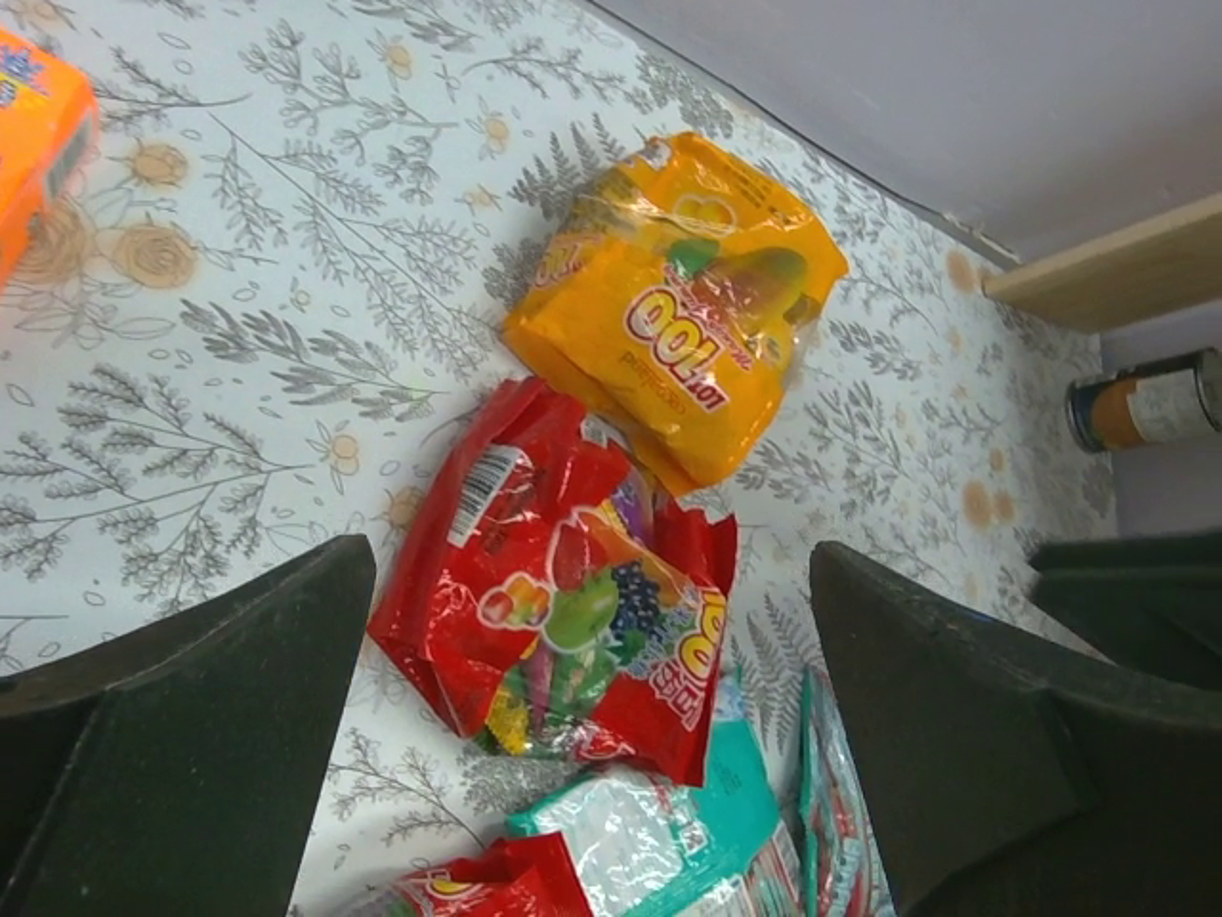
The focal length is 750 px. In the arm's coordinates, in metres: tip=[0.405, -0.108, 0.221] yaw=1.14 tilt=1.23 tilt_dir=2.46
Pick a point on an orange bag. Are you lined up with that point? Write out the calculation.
Orange bag: pixel (678, 325)
Spot straight below the gripper: (320, 616)
Offset right in the picture ≈ 0.131 m
Offset up in the picture ≈ 0.136 m
Picture right, in the arm's axes = (cos(yaw), sin(yaw)) = (cos(1.14), sin(1.14)) = (0.418, 0.909)
Picture up, in the arm's axes = (-sin(yaw), cos(yaw)) = (-0.909, 0.418)
Move = offset right × picture right + offset up × picture up = 0.131 × (0.418, 0.909) + 0.136 × (-0.909, 0.418) = (-0.069, 0.176) m
Target = tip + move = (0.405, -0.108) + (-0.069, 0.176) = (0.336, 0.068) m
Length of the move = √((-0.069)² + 0.176²) = 0.189 m
Lined up (within 0.02 m)? 0.189 ≥ 0.02, so no
